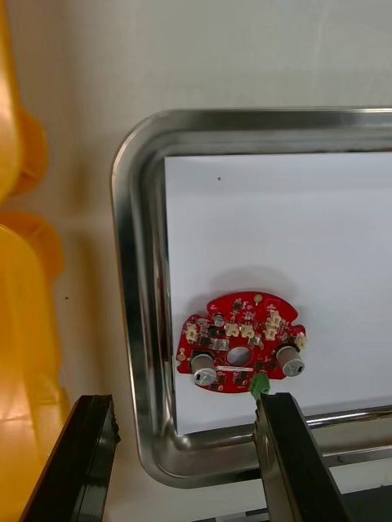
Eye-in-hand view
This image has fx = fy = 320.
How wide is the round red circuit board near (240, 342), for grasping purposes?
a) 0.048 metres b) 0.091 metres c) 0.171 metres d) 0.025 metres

b

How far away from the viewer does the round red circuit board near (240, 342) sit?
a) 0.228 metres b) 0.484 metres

a

